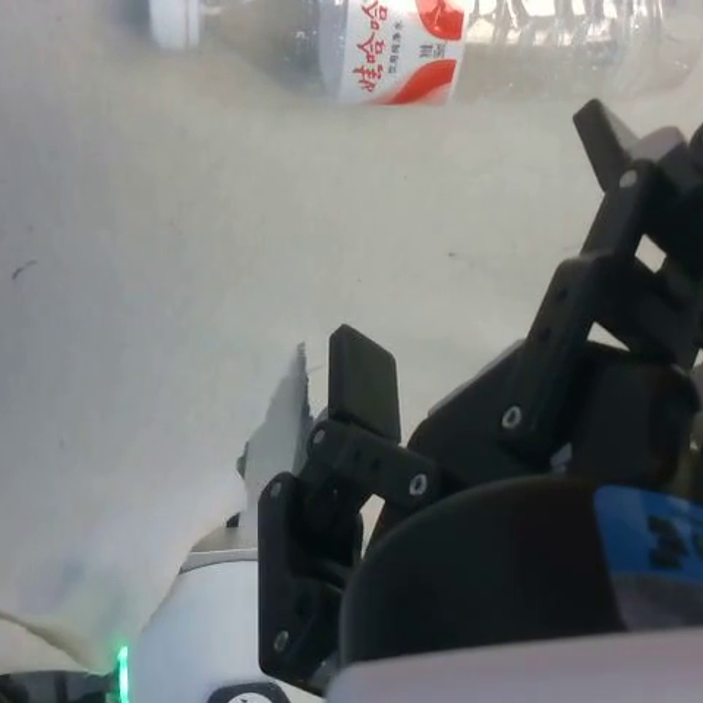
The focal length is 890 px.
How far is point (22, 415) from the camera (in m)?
0.51
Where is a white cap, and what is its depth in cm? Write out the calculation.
Location: (164, 25)
Edge pixels: (151, 24), (199, 24)
Size in the image = 199 - 151 = 48 px
Physical size ~ 1.8 cm
Depth = focal length * physical size / size in the image = 890 * 1.8 / 48 = 33.4 cm
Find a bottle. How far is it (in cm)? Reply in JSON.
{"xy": [350, 51], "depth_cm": 34.7}
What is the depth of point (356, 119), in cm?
43.4
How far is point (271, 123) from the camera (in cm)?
42.6
